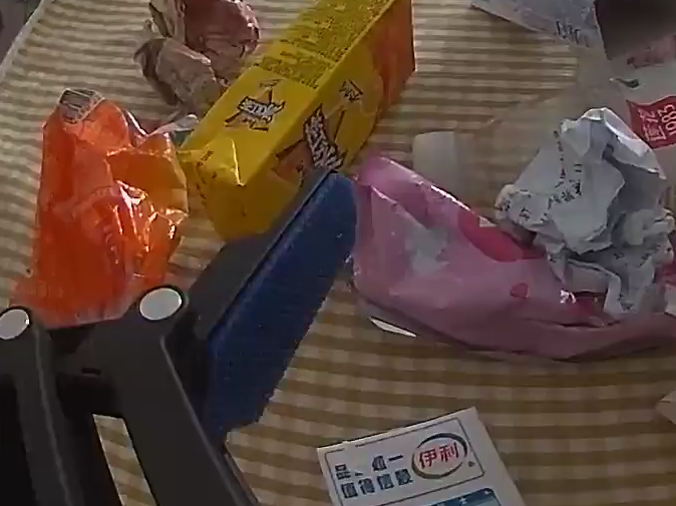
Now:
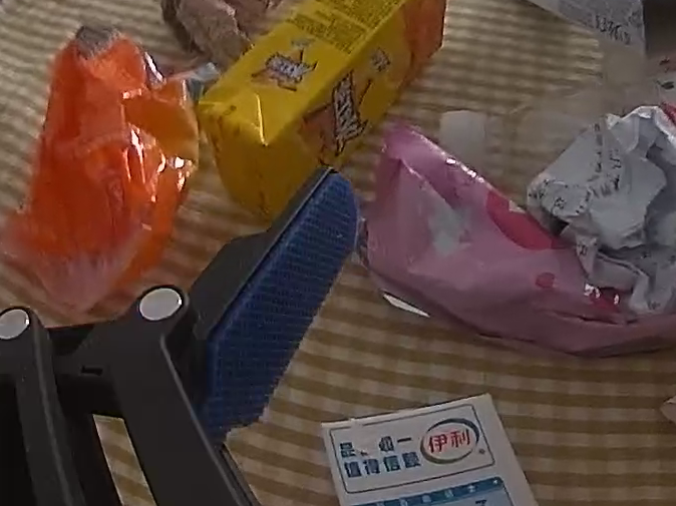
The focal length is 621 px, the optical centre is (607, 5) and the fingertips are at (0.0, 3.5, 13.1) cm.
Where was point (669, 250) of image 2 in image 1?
[641, 249]
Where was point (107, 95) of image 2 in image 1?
[94, 155]
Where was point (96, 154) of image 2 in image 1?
[90, 212]
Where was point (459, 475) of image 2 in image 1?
[451, 488]
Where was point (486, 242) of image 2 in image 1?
[463, 259]
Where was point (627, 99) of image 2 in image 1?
[588, 102]
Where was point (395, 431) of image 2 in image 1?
[386, 450]
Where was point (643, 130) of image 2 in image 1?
[594, 133]
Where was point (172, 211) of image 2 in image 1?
[165, 258]
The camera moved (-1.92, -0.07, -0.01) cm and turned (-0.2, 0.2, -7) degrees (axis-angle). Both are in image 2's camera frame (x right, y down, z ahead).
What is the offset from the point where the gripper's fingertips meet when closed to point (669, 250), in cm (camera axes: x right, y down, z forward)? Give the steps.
Match in image 1: (641, 249)
Lens distortion: large, but it mostly cancels out here
Without the rotation = (641, 249) rotated by (0.2, -0.2, 7) degrees = (609, 249)
Shift in x = 609 - 669 = -60 px
Pixels from centre = 609 - 607 = 2 px
Depth = (focal length * move right - pixels from centre * move ahead) / shift = (621 * (-1.92) - 2 * (-0.01)) / (-60) = (-1192.32 - (-0.02)) / (-60) = -1192.3 / (-60) = 19.9 cm
Right of the camera ~ 2.1 cm
Down from the camera ~ 8.3 cm
From the fingertips = (right, down, depth) - fingertips = (2.1, 8.3, 19.9) - (0.0, 3.5, 13.1) = (2.1, 4.8, 6.8) cm
Would the fingertips close on that exact spot? no
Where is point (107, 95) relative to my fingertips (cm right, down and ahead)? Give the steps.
Match in image 1: (94, 155)
Lens distortion: too large to triangulate
Depth ~ 16.6 cm
Right of the camera ~ -17.8 cm
Down from the camera ~ 3.2 cm
From the fingertips = (right, down, depth) - fingertips = (-17.8, 3.2, 16.6) - (0.0, 3.5, 13.1) = (-17.8, -0.3, 3.5) cm
Would the fingertips close on that exact spot? no
